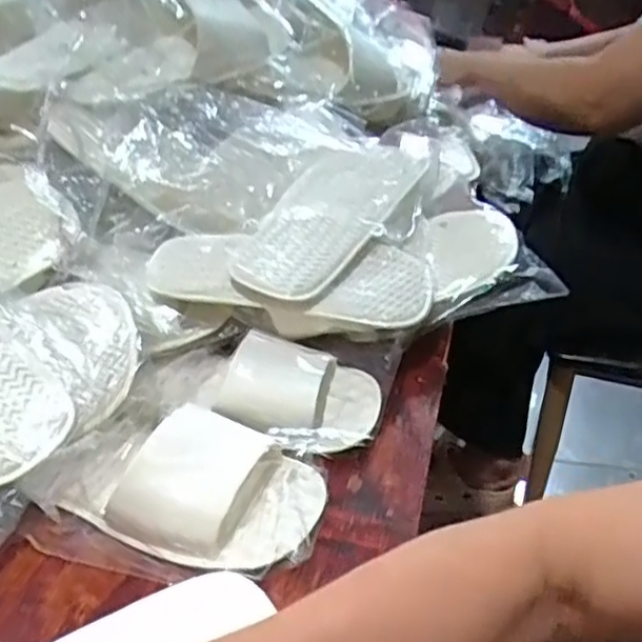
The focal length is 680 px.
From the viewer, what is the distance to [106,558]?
0.415 m

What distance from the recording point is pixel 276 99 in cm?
67.9

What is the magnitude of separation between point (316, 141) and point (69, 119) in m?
0.221

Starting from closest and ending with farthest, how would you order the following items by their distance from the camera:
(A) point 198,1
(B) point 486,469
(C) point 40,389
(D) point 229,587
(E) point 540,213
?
(D) point 229,587 < (C) point 40,389 < (A) point 198,1 < (E) point 540,213 < (B) point 486,469

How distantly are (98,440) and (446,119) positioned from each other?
710mm

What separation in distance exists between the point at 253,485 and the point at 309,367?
10.0 centimetres

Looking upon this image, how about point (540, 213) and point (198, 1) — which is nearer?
point (198, 1)

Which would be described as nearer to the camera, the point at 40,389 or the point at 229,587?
the point at 229,587

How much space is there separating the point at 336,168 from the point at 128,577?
379mm

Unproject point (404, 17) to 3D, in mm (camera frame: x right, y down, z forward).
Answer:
(119, -433, 976)

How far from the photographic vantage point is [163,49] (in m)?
0.646

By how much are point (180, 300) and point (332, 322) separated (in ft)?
0.394

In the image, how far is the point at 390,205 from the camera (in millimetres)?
585

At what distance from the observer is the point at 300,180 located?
0.609m

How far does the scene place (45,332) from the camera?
1.551 feet

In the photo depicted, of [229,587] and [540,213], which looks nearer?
[229,587]

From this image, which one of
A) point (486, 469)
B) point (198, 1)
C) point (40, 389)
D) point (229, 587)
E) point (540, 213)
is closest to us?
point (229, 587)

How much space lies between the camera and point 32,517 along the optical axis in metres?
0.434

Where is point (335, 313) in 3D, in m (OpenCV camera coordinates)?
(0.011, -0.006, 0.515)

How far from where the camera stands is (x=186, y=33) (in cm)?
63.5

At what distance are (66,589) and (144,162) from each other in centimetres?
32.8

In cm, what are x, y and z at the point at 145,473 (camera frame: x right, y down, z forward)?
(-10.9, 9.5, 42.7)

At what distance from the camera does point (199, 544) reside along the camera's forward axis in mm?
409
